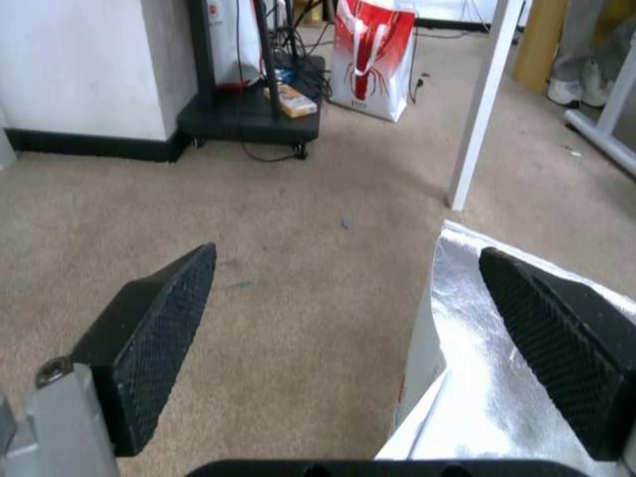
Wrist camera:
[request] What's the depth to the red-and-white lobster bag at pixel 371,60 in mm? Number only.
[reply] 1142
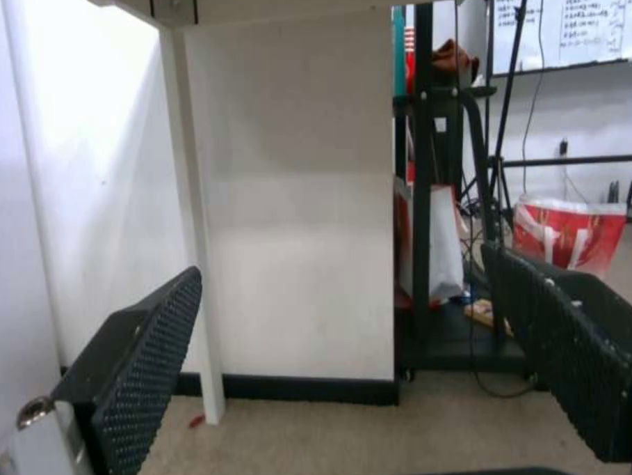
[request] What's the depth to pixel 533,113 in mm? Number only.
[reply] 2534
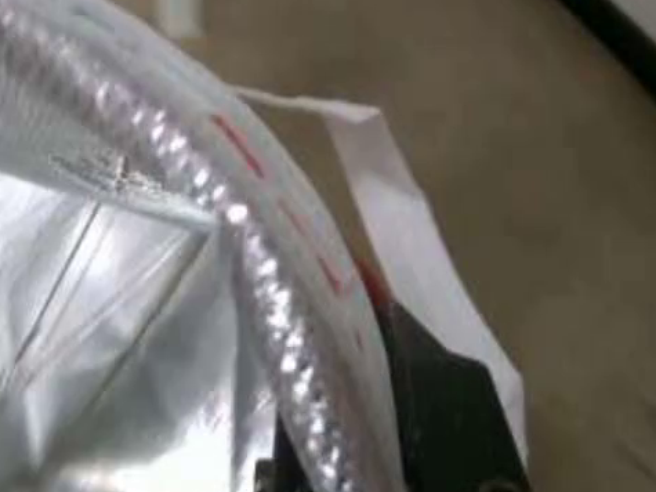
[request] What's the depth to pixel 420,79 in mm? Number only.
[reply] 995
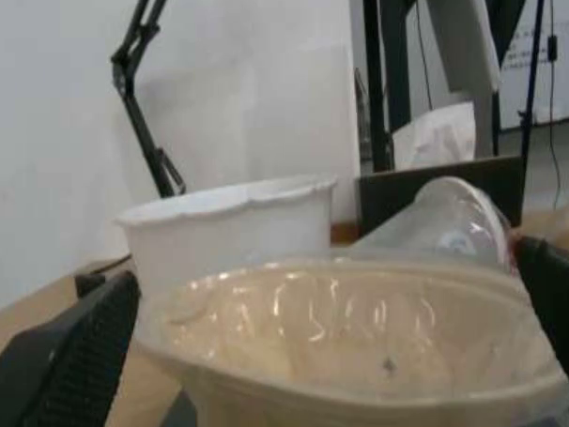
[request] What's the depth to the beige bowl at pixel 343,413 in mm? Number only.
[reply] 135
